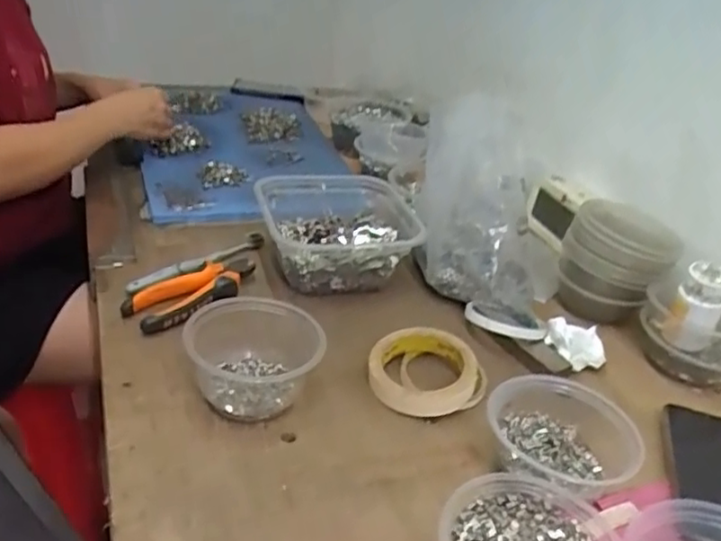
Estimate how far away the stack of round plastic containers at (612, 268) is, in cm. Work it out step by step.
Edges: (640, 210), (582, 317)
Physical size parallel to the image plane ~ 13.9 cm
Size in pixels = sqrt((640 - 582)**2 + (317 - 210)**2) = 122 px
Focal length ~ 650 px
Depth = focal length * physical size / size in pixels = 650 * 13.9 / 122 = 74.1 cm
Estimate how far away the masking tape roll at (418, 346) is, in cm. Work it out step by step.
Edges: (368, 374), (486, 374)
Physical size parallel to the image plane ~ 10.9 cm
Size in pixels = 486 - 368 = 118 px
Depth = focal length * physical size / size in pixels = 650 * 10.9 / 118 = 60.0 cm
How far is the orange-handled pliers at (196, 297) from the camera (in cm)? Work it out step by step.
Edges: (121, 314), (255, 269)
Physical size parallel to the image plane ~ 14.5 cm
Size in pixels = sqrt((255 - 121)**2 + (314 - 269)**2) = 141 px
Depth = focal length * physical size / size in pixels = 650 * 14.5 / 141 = 66.8 cm
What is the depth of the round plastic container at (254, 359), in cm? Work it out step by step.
Edges: (183, 344), (327, 344)
Physical size parallel to the image plane ~ 12.6 cm
Size in pixels = 327 - 183 = 144 px
Depth = focal length * physical size / size in pixels = 650 * 12.6 / 144 = 56.9 cm
